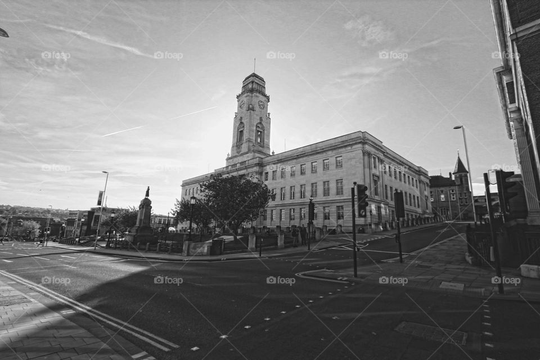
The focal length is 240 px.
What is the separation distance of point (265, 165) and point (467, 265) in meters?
48.8

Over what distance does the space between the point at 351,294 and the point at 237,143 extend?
65.6 m

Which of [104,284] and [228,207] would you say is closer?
[104,284]

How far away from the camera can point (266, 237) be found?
25.9 m

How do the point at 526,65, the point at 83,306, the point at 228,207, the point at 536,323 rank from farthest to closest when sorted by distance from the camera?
1. the point at 228,207
2. the point at 526,65
3. the point at 83,306
4. the point at 536,323

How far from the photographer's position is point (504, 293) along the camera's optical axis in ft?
25.1

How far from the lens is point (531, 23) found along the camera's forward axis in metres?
13.3

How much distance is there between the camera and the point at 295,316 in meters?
5.60

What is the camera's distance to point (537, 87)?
504 inches

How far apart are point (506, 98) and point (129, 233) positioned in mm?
44318

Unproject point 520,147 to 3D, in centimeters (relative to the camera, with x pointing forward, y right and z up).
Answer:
(1839, 1929, 250)

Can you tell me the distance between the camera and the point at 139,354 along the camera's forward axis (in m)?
3.87

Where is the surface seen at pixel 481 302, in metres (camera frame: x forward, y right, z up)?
(6.87, 6.10, -3.53)

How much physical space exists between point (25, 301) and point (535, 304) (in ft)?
46.6

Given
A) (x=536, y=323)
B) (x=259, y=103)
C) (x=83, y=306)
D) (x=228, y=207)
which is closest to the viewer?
(x=536, y=323)

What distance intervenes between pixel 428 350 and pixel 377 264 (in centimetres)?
1081

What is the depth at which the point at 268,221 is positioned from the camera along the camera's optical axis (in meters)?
54.8

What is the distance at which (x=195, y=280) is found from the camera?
394 inches

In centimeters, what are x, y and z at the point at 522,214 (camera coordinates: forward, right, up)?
(1777, 1880, -254)

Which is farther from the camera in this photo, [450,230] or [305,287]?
[450,230]

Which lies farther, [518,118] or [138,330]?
[518,118]

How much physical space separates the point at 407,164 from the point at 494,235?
195 ft

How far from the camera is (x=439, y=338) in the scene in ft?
14.7
